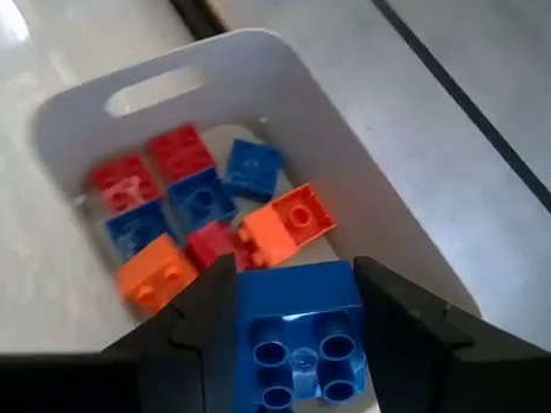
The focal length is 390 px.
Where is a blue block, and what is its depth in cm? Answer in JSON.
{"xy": [296, 326], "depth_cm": 9.1}
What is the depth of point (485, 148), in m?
1.429
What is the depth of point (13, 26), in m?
0.269
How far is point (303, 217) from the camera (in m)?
0.232
